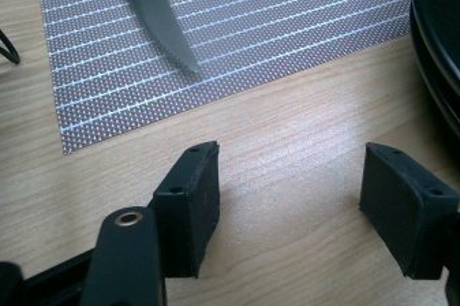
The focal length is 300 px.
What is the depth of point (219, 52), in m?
0.147
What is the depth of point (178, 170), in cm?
7.7
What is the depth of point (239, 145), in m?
0.121
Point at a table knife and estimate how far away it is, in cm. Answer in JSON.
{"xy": [159, 25], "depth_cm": 15.3}
